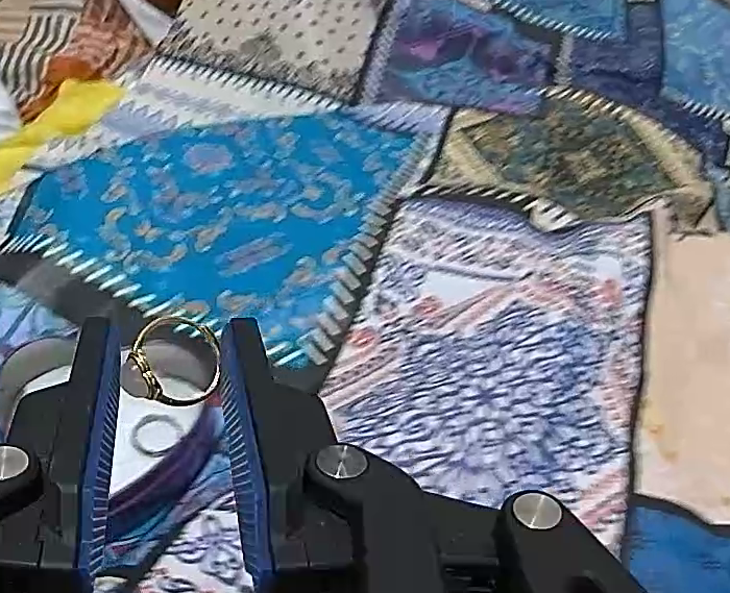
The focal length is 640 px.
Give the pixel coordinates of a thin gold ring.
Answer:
(176, 366)

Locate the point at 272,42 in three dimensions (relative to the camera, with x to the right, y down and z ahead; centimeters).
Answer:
(-8.6, -25.4, 60.7)

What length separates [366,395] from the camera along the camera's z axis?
305 mm

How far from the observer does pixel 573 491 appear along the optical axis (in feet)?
0.826

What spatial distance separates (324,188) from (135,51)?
720mm

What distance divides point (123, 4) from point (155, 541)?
0.963m

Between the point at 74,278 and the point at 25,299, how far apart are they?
3.1cm

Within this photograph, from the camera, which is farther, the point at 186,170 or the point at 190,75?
the point at 190,75

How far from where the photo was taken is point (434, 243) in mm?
386

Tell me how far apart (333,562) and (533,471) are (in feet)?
0.661

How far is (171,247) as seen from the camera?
37.3 centimetres

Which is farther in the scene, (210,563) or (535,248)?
(535,248)

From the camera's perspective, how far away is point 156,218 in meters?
0.378

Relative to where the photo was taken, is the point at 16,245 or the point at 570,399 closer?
the point at 570,399

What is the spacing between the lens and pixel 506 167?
481 mm

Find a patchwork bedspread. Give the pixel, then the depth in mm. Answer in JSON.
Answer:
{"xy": [543, 222], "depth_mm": 409}

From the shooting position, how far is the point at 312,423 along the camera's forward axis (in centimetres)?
9.6

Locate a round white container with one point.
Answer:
(38, 379)

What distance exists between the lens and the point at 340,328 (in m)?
0.349

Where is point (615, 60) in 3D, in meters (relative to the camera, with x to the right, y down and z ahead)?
(0.299, -0.241, 0.657)
